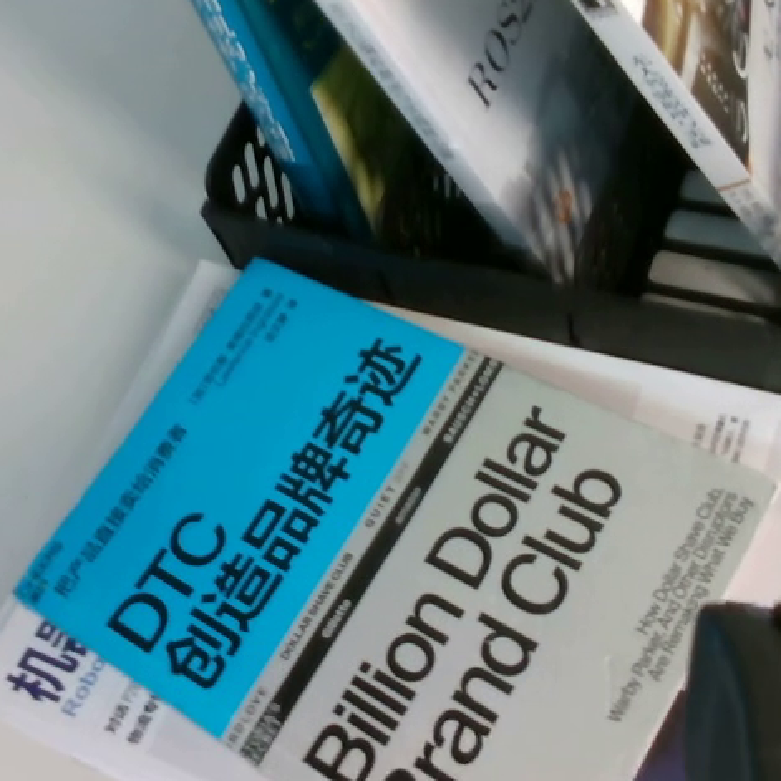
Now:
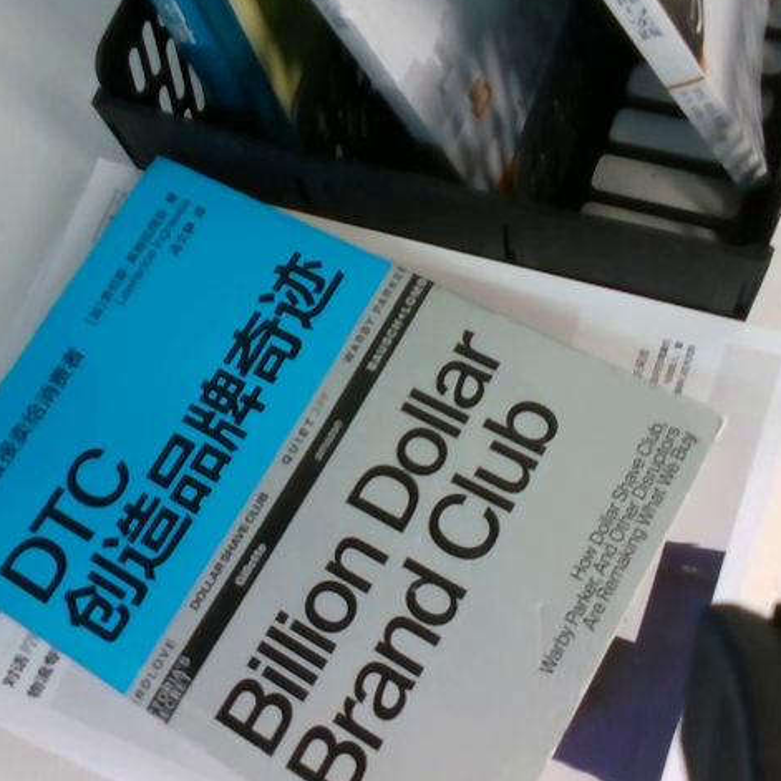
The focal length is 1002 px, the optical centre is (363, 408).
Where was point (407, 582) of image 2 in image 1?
[481, 635]
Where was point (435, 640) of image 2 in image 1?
[508, 689]
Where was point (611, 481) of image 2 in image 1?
[672, 542]
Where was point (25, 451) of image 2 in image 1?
[133, 516]
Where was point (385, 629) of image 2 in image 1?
[461, 678]
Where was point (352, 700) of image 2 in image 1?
[431, 745]
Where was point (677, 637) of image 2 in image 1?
hidden
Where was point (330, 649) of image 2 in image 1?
[410, 696]
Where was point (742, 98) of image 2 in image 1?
out of view
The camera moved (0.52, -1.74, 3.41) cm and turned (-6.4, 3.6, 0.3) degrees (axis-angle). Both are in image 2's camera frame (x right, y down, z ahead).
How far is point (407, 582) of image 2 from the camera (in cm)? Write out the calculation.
Match in image 1: (481, 635)
Lens distortion: small
Without the rotation = (481, 635) rotated by (6.4, -3.6, -0.3) degrees = (417, 518)
Disparity in y = 518 - 582 = -64 px
Pixels from centre = 518 - 408 = 110 px
Depth = (focal length * move down - pixels from centre * move ahead) / disparity = (1002 * (-1.74) - 110 * 3.41) / (-64) = (-1743.48 - 375.1) / (-64) = -2118.58 / (-64) = 33.1 cm
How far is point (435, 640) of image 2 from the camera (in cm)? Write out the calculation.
Match in image 1: (508, 689)
Lens distortion: small
Without the rotation = (508, 689) rotated by (6.4, -3.6, -0.3) degrees = (443, 569)
Disparity in y = 569 - 640 = -71 px
Pixels from centre = 569 - 408 = 161 px
Depth = (focal length * move down - pixels from centre * move ahead) / disparity = (1002 * (-1.74) - 161 * 3.41) / (-71) = (-1743.48 - 549.01) / (-71) = -2292.49 / (-71) = 32.3 cm
